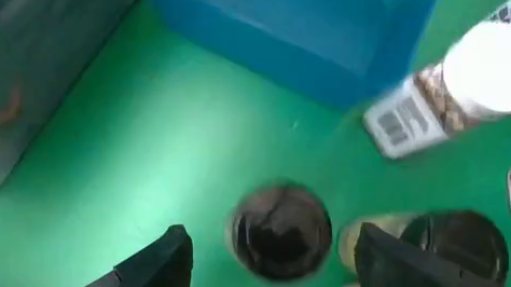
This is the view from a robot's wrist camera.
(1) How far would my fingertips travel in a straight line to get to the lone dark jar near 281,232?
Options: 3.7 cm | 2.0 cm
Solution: 3.7 cm
